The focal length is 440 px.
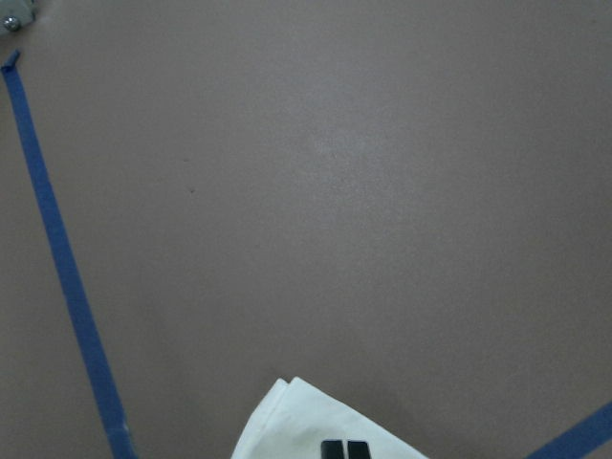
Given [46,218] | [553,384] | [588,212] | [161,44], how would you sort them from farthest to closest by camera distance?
[161,44]
[46,218]
[588,212]
[553,384]

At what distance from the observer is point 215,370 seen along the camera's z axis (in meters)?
0.198

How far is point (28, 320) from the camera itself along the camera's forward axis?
21.8 centimetres

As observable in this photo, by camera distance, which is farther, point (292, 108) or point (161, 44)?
point (161, 44)

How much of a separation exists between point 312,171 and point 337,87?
0.195 feet

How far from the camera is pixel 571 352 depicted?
18.3 cm

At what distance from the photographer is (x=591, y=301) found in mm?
191

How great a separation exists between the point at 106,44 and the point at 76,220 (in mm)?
135

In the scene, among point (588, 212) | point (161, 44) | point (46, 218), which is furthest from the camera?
point (161, 44)

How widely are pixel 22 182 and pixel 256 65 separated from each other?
0.155 meters

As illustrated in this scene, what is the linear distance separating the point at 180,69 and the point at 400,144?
0.489 feet

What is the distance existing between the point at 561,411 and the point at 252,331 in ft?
0.431

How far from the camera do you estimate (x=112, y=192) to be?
0.808 feet

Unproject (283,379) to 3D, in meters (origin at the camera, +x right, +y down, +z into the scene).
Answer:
(-0.010, 0.066, 0.192)

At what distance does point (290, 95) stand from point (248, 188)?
0.218ft

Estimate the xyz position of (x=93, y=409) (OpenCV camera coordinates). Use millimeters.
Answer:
(-95, 81, 196)

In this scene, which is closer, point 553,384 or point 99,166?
point 553,384

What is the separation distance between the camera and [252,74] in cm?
27.3

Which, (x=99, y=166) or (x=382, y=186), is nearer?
(x=382, y=186)

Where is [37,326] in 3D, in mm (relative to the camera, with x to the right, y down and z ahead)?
(-132, 48, 216)

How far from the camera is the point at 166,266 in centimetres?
22.3

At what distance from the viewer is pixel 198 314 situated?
0.210 meters

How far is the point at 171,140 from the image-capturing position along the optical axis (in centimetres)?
25.7
